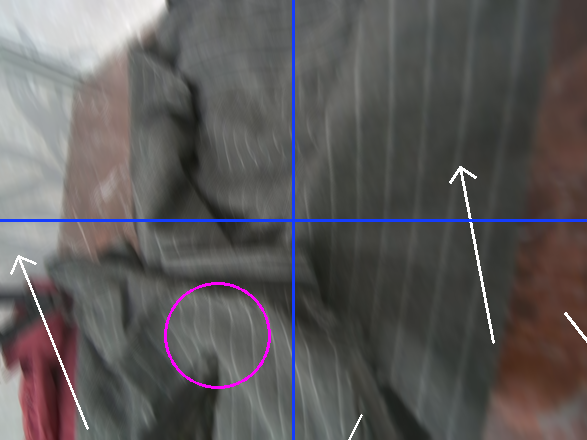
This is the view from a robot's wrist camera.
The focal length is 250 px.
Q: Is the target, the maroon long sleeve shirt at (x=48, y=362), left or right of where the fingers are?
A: left
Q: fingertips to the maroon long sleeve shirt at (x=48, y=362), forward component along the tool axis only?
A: 16.0cm
